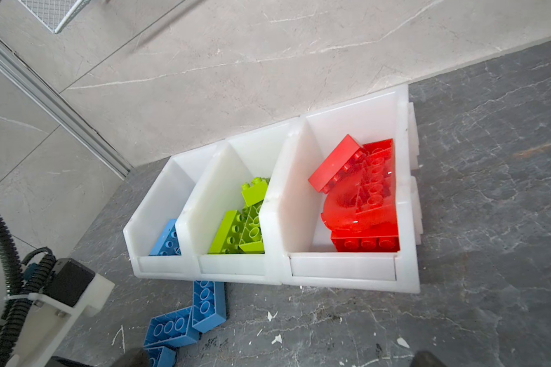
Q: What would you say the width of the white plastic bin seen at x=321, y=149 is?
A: 12.9 centimeters.
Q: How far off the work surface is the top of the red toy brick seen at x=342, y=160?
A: 6.3 centimeters.
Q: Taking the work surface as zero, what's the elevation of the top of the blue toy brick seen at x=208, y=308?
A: 2.5 centimeters.
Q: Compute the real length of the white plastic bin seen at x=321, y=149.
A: 18.3 centimeters.
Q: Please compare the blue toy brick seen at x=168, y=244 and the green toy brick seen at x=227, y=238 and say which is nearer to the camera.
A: The green toy brick.
